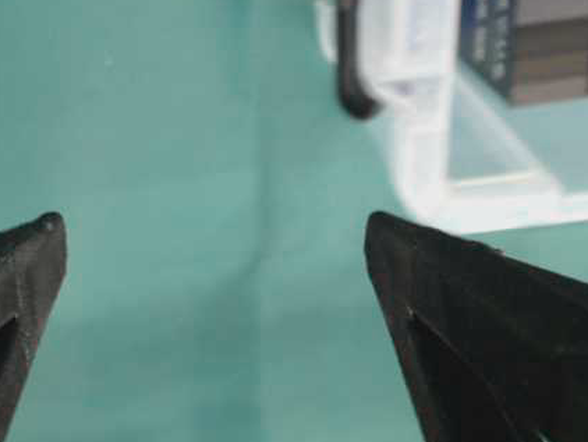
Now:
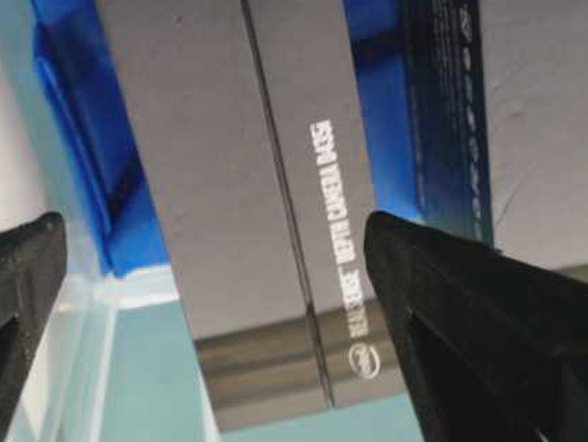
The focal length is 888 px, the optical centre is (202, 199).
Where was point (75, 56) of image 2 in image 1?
out of view
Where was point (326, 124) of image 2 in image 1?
out of view
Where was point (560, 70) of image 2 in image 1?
out of view
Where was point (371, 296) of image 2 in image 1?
out of view
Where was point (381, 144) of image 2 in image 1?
out of view
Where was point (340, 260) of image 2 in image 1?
out of view
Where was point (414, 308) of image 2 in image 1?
on the gripper
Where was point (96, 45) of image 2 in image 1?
out of view
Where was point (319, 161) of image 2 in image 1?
out of view
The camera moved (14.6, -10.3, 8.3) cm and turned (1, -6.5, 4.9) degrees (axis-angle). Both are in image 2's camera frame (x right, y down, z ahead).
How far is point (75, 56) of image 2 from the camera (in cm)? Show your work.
Same point in image 1: out of view, so can't triangulate
Estimated depth ≈ 27.3 cm
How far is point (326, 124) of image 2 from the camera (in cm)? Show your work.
Same point in image 1: out of view, so can't triangulate
Estimated depth ≈ 19.9 cm
